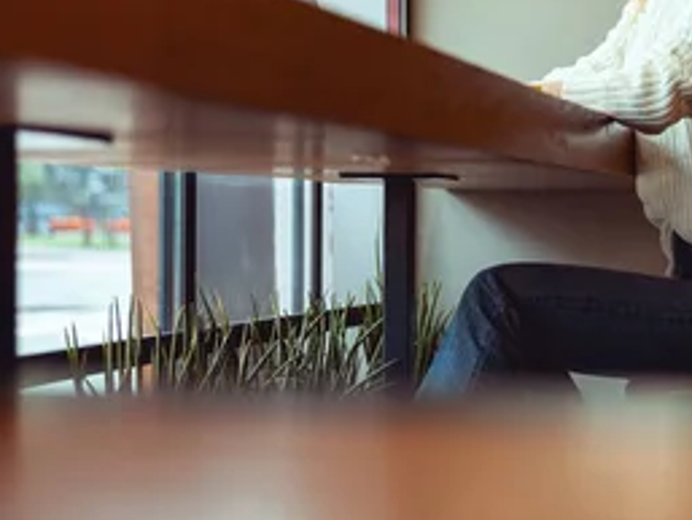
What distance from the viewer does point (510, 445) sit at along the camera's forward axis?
31 centimetres

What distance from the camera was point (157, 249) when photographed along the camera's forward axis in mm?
3000

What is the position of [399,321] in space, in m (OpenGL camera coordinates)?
(0.09, -0.10, -2.56)

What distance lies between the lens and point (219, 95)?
0.45 metres

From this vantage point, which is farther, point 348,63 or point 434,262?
point 434,262

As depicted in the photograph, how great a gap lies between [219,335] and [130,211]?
0.29m

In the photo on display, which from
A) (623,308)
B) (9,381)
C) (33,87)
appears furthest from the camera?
(623,308)

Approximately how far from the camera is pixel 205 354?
2.74m

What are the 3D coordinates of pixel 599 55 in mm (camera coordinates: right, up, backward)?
(461, 373, -2794)

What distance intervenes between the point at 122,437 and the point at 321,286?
346 centimetres

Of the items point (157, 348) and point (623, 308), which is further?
point (157, 348)

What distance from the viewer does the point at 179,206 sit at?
3.02m

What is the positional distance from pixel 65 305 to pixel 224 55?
214 centimetres

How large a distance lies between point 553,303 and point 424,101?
132 centimetres

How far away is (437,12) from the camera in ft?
11.9

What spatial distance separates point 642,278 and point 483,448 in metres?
1.75

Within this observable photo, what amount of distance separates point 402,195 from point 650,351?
61 cm

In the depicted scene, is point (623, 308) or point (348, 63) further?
point (623, 308)

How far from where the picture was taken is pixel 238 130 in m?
0.72

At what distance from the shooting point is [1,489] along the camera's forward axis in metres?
0.27

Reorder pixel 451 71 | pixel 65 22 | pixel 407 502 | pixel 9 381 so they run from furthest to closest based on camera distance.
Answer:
pixel 451 71, pixel 9 381, pixel 65 22, pixel 407 502

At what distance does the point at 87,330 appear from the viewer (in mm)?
2599

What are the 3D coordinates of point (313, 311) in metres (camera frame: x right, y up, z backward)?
(-0.06, -0.10, -3.16)
